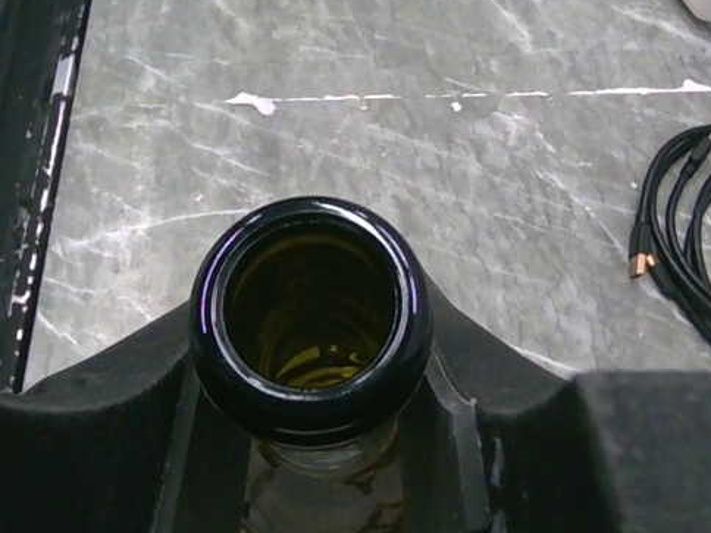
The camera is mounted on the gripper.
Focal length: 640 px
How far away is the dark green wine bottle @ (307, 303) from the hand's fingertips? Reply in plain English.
The distance separating the dark green wine bottle @ (307, 303) from the fingertips is 0.031 meters.
